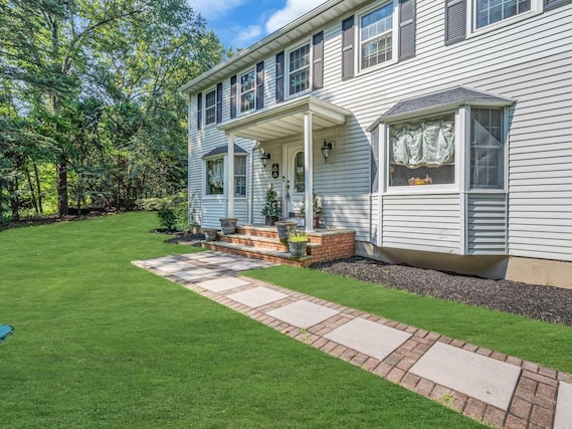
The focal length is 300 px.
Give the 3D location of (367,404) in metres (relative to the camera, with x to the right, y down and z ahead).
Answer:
(0.55, 1.27, 1.95)

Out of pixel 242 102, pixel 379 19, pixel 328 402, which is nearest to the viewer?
pixel 328 402

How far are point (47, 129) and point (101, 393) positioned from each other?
60.4 feet

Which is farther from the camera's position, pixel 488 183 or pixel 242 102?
pixel 242 102

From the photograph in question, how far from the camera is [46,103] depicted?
1817cm

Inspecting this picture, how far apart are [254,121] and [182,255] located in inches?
158

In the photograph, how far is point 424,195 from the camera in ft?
18.3

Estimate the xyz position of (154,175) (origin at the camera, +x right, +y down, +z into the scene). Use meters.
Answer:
(-7.84, -2.35, 18.03)

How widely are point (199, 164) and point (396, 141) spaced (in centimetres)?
876

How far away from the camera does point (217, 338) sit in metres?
3.00

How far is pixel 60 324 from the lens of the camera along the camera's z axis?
11.2ft

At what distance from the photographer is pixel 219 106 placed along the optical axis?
11.4 meters

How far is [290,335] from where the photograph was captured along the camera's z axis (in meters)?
3.09

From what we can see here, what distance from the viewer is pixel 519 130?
4918 mm

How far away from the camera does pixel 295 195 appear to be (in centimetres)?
882

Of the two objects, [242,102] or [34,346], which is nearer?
[34,346]

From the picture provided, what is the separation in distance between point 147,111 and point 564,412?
22.3m

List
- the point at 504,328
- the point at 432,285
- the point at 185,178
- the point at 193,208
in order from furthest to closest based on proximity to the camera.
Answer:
the point at 185,178
the point at 193,208
the point at 432,285
the point at 504,328

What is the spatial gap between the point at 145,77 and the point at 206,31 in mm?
5375

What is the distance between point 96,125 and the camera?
17.7 metres

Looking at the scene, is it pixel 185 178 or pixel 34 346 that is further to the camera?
pixel 185 178

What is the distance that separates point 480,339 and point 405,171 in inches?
148

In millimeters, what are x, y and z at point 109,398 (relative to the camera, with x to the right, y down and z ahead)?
(-1189, 1240, 2047)
